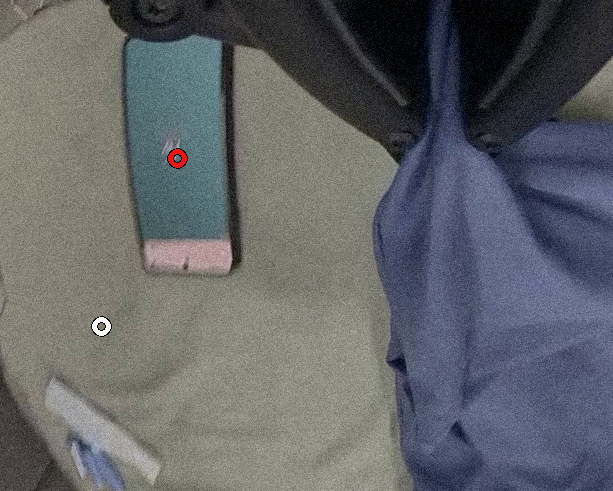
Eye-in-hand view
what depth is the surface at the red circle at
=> 25.0 cm.
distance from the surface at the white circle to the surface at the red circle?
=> 17.1 cm.
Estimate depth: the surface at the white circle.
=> 32.7 cm.
